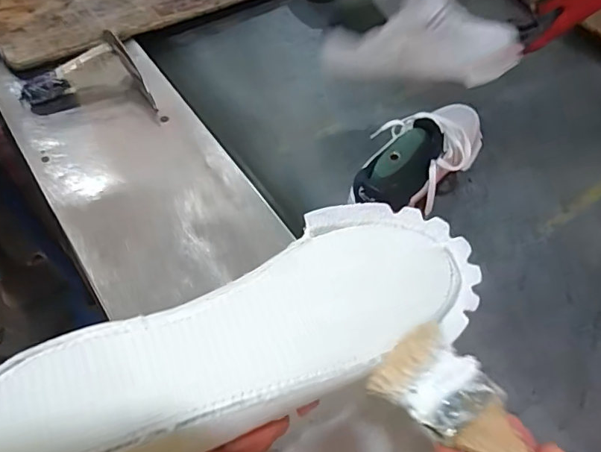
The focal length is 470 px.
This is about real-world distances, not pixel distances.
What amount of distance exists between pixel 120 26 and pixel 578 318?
83.9 centimetres

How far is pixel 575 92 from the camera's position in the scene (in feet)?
2.776

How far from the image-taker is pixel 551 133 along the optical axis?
81.8cm

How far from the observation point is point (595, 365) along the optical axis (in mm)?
556

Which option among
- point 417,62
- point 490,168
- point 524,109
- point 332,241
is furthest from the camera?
point 524,109

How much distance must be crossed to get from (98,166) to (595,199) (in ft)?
2.390

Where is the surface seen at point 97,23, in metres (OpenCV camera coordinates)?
(-0.343, -0.342, 0.840)

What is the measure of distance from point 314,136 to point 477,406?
62.9 cm

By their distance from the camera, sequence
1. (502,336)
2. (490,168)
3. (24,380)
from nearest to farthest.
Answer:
(24,380) → (502,336) → (490,168)

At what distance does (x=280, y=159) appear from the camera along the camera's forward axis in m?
0.777

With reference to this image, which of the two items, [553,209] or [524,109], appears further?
[524,109]

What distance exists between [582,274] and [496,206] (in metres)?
0.149

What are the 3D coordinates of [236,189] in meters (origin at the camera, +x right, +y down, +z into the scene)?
(-0.090, -0.051, 0.688)

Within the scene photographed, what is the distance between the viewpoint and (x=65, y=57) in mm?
776

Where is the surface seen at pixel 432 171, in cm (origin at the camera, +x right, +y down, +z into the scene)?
(17.2, -7.0, 61.7)

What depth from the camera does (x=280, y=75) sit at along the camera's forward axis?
32.98 inches

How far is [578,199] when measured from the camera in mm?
704

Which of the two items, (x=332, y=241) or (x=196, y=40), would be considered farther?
(x=196, y=40)

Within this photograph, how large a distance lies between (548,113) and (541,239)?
0.978 ft

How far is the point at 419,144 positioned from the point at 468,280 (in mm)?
346

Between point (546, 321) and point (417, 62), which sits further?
point (417, 62)

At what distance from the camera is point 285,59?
0.851 meters

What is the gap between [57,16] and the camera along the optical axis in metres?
0.840
